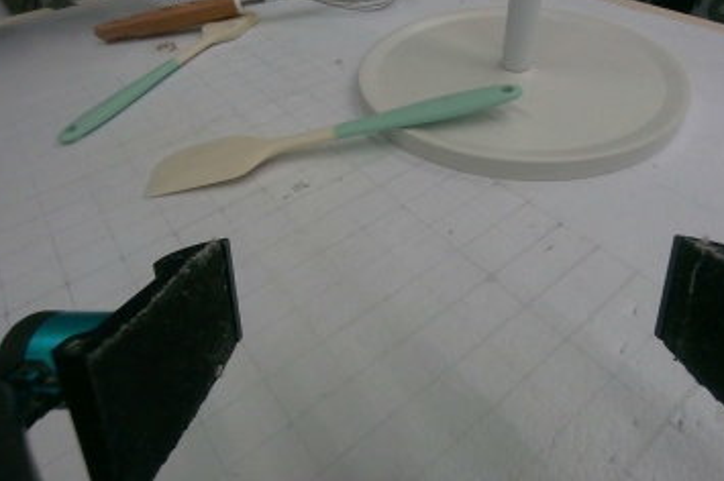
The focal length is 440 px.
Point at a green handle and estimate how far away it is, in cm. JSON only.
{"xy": [457, 104], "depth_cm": 23.6}
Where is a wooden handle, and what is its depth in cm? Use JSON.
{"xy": [176, 17], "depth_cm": 37.3}
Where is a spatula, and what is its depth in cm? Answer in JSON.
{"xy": [217, 159], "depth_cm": 24.4}
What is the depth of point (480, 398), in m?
0.150
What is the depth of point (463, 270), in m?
0.188
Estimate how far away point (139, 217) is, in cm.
22.1
